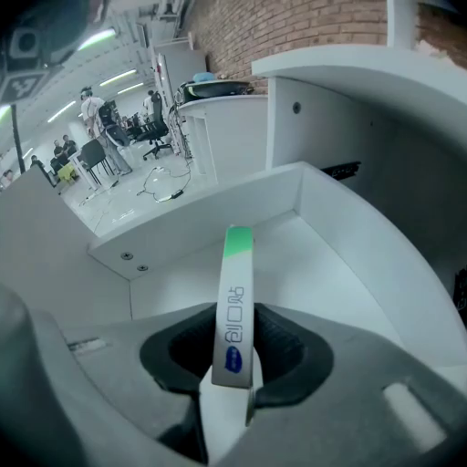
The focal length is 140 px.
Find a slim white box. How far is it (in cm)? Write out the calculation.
Location: (233, 302)
Edge pixels: (216, 307), (254, 308)
Size in pixels = √((254 - 216)² + (308 - 307)²) = 38 px
Physical size ≈ 2.6 cm
Distance from the camera = focal length · physical size / size in pixels = 140 · 2.6 / 38 = 9.6 cm
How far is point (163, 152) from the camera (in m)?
2.051
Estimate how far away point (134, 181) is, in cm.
150.8
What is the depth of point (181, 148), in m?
1.696
